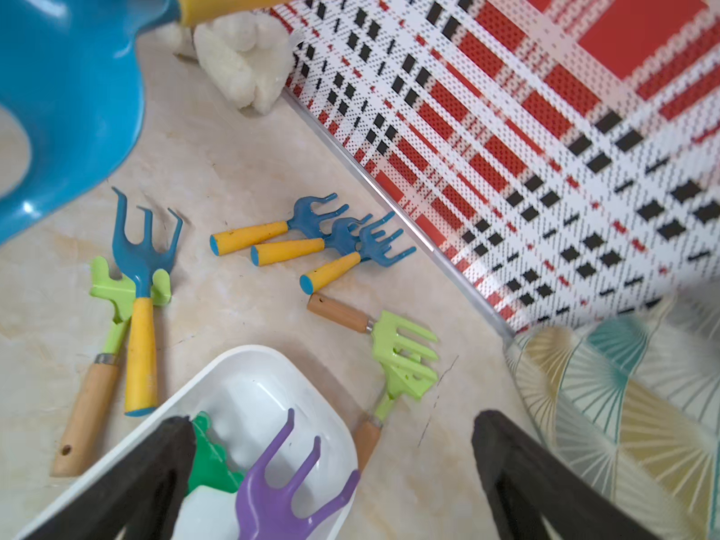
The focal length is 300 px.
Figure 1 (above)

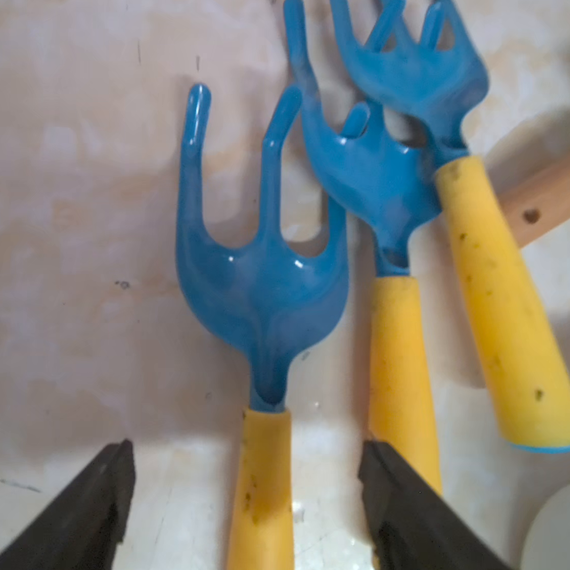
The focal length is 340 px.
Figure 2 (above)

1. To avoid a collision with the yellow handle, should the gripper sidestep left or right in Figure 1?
Right
